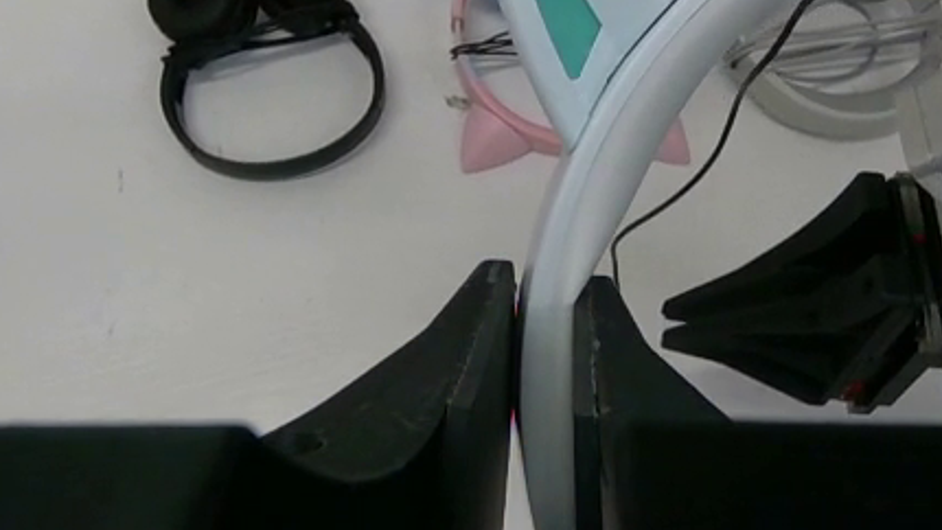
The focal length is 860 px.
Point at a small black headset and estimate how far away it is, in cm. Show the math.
Position in the image: (202, 5)
Edge pixels: (163, 79), (371, 37)
Span in the image = sqrt((371 - 163)^2 + (79 - 37)^2) = 212 px
Physical span ≈ 14.2 cm
Distance from the camera = focal length * physical span / span in the image = 860 * 14.2 / 212 = 57.6 cm
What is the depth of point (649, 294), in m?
0.60
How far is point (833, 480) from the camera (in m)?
0.03
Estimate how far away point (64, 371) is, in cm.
51.2
